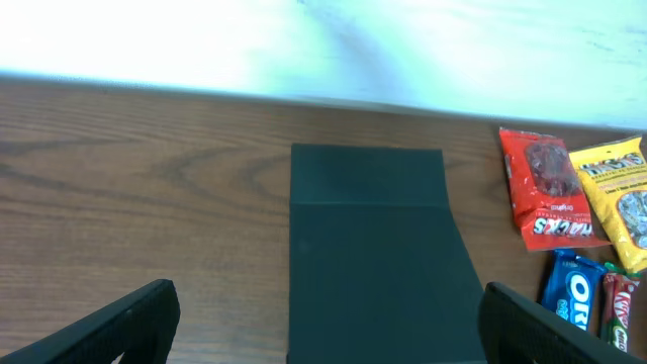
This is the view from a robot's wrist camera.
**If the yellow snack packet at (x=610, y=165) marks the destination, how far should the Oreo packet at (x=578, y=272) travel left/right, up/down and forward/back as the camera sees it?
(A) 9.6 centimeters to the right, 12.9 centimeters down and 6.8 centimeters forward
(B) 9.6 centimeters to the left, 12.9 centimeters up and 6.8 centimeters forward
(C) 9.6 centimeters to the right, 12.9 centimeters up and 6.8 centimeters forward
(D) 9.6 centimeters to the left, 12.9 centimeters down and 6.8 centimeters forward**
C

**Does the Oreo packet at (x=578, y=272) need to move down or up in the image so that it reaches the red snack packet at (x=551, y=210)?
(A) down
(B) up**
B

